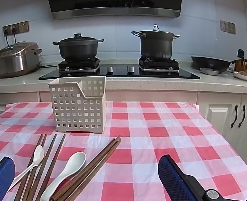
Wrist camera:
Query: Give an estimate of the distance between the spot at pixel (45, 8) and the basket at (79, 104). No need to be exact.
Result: about 111 cm
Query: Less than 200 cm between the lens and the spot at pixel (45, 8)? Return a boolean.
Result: true
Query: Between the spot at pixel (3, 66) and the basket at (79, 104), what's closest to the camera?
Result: the basket at (79, 104)
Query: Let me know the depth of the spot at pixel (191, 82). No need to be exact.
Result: about 73 cm
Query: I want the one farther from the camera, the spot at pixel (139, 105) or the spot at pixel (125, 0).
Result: the spot at pixel (125, 0)
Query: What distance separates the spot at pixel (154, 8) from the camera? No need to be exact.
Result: about 108 cm
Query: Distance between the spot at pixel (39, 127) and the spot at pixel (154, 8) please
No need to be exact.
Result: about 105 cm
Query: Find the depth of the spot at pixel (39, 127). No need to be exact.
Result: about 51 cm
